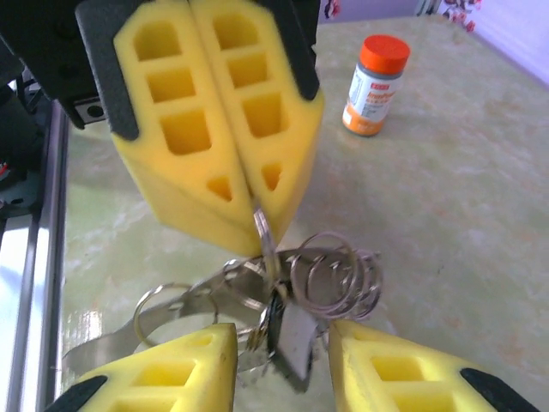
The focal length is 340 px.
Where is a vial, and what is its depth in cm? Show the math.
Position in the image: (383, 53)
Edges: (359, 135), (390, 36)
Size in the image = sqrt((390 - 359)**2 + (135 - 36)**2) = 104 px
True size ~ 11.5 cm
Distance from the camera = focal length * true size / size in the image = 340 * 11.5 / 104 = 37.6 cm
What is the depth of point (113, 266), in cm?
29.8
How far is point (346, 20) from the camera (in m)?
0.727
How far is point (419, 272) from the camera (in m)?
0.317
